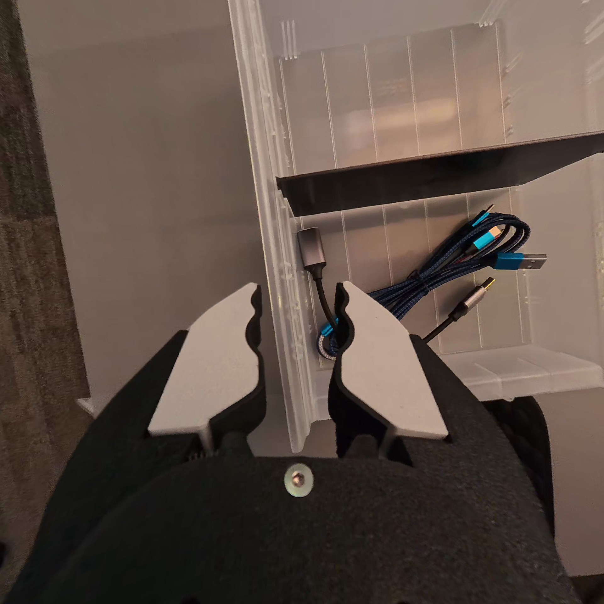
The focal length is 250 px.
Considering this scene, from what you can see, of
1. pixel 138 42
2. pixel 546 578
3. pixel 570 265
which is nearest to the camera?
pixel 546 578

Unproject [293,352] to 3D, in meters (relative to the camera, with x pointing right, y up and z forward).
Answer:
(-0.005, -0.027, 0.136)

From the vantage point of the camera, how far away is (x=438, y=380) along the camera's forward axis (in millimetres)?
75

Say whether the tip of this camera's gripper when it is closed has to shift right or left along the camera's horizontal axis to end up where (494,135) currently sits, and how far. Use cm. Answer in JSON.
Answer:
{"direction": "right", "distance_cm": 15.8}

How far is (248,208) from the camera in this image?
21.4cm

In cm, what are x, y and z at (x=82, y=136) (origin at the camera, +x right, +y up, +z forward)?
(-18.5, 14.0, 21.3)

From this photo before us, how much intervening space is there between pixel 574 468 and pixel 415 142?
1.028ft

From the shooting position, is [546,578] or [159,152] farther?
[159,152]

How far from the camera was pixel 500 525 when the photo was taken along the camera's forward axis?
4.7 centimetres

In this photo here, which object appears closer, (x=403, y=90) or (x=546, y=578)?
(x=546, y=578)

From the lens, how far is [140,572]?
0.126 feet

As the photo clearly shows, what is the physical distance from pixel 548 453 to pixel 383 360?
9.39 inches

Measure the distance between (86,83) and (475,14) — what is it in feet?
1.05

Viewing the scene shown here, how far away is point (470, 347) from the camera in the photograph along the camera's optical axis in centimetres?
21.7

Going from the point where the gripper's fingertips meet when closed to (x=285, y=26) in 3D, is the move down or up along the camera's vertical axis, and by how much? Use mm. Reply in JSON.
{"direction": "up", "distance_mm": 204}

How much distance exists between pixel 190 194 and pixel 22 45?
1.44 meters

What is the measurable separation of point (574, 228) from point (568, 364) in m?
0.10

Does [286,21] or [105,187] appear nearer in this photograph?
[286,21]

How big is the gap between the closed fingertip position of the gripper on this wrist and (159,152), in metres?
0.18

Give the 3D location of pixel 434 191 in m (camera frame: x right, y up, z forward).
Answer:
(0.098, 0.082, 0.187)

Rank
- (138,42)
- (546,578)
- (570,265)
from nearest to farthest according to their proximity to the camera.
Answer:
(546,578) < (570,265) < (138,42)

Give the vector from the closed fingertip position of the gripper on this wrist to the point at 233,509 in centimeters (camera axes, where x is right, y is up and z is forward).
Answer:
(-1.1, -4.5, -9.9)

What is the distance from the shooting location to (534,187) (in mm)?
207

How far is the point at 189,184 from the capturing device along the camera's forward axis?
21.4cm

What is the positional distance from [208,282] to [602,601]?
48.7 cm

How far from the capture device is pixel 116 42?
0.683ft

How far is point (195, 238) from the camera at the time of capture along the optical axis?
21.7cm
